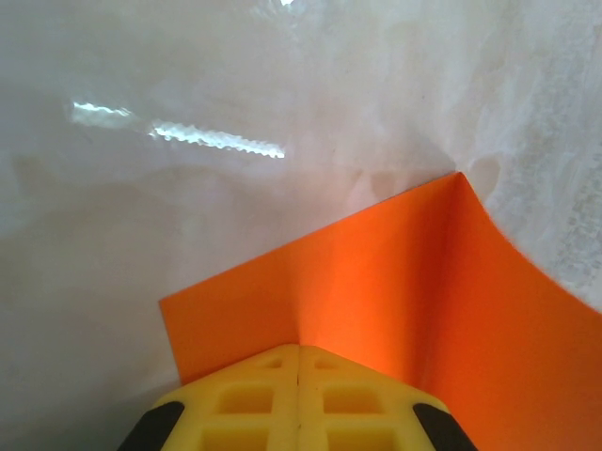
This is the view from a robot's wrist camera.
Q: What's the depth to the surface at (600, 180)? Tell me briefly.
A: 25.3 centimeters from the camera.
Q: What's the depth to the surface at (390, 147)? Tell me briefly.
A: 9.2 centimeters from the camera.
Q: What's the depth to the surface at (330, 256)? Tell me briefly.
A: 9.0 centimeters from the camera.
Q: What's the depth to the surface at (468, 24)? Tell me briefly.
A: 9.6 centimeters from the camera.
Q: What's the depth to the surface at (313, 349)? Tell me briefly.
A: 8.8 centimeters from the camera.
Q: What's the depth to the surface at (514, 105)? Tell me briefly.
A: 12.9 centimeters from the camera.
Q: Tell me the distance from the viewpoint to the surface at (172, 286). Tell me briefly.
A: 6.6 centimeters, roughly.
